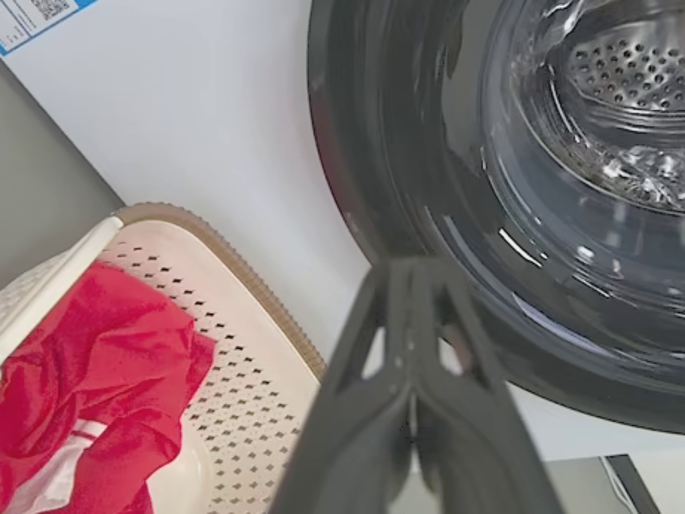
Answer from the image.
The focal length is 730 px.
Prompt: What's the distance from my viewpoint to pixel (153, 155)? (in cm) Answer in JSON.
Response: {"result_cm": 58.5}

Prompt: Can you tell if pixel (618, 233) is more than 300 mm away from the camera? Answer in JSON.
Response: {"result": true}

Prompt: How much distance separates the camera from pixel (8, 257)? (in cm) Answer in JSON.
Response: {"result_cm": 55.8}

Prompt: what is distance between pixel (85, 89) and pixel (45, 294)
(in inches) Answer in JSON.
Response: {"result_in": 8.0}

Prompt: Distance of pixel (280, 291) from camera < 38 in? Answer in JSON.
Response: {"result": true}

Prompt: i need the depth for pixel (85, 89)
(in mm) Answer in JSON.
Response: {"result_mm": 558}

